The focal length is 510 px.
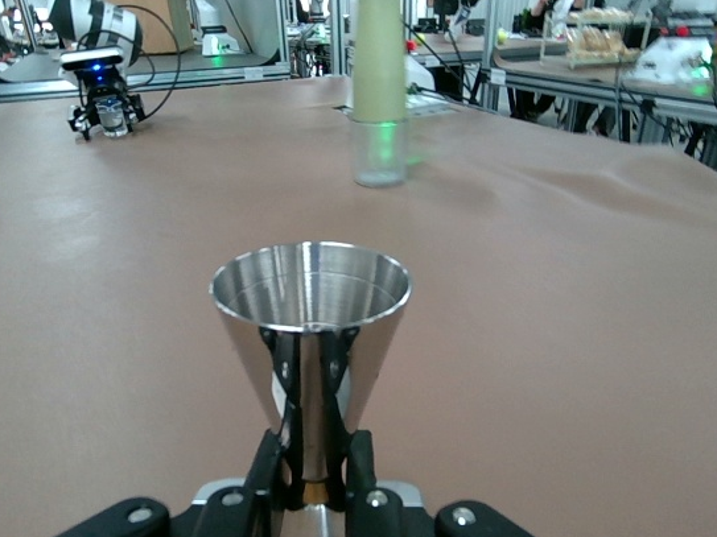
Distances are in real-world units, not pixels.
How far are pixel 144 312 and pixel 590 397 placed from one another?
327 millimetres

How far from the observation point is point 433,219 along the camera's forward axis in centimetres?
56.1

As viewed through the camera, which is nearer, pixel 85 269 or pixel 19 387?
pixel 19 387

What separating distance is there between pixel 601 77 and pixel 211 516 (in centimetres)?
178.3

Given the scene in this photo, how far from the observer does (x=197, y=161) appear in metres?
0.813

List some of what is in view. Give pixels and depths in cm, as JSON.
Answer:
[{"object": "jigger", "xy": [309, 290], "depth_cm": 14.2}]

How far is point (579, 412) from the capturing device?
0.963ft

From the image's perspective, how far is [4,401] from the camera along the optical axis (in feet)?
1.023

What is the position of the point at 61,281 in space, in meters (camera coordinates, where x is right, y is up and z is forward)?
(-0.269, -0.012, 0.455)

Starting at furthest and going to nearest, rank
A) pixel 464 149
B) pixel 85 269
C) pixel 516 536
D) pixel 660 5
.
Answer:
pixel 660 5 > pixel 464 149 > pixel 85 269 > pixel 516 536

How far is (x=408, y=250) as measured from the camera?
494 mm

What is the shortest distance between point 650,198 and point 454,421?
444 mm

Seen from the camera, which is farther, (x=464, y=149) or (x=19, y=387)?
(x=464, y=149)

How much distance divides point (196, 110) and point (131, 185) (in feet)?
2.029

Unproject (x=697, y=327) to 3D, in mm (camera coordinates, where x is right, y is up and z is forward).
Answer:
(241, -42, 365)

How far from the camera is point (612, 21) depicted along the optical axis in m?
1.830

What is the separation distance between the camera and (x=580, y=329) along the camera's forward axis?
1.209ft

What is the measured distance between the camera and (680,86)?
137.9 centimetres
